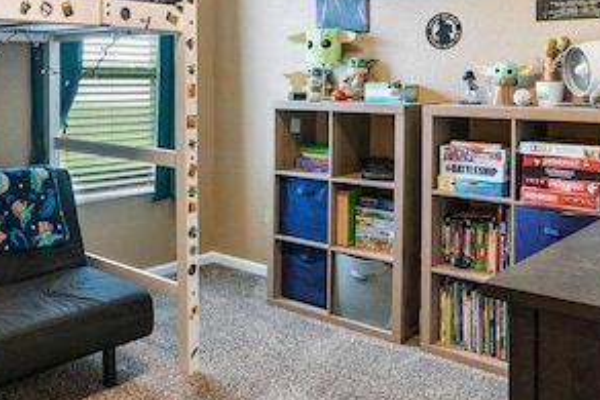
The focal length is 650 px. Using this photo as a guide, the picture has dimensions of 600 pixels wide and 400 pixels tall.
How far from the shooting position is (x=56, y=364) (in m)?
2.43

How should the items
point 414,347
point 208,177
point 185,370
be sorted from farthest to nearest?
point 208,177
point 414,347
point 185,370

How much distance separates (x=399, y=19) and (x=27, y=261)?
233cm

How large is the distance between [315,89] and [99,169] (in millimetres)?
1362

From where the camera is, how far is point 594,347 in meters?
1.31

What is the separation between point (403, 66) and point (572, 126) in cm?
87

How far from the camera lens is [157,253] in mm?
4140

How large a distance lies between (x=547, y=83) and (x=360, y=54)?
1.05m

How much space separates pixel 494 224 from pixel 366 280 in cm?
67

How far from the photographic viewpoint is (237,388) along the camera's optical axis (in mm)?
2789

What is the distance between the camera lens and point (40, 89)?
10.8 feet

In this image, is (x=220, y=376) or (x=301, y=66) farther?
(x=301, y=66)

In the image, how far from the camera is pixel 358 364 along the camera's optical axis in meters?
3.13

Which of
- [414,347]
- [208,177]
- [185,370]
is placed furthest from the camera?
[208,177]

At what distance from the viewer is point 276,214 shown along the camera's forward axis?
3.73 m

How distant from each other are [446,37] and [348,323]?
156 cm

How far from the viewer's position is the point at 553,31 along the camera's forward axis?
319cm

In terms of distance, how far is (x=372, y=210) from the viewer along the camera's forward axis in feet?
11.5

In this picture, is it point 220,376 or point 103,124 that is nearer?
point 220,376

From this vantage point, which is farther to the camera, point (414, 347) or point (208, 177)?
point (208, 177)

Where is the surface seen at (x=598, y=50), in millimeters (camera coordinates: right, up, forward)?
(1220, 647, 2956)

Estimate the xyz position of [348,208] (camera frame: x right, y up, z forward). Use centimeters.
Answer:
(23, -3, 355)

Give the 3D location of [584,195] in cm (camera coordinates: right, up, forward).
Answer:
(111, 4, 290)
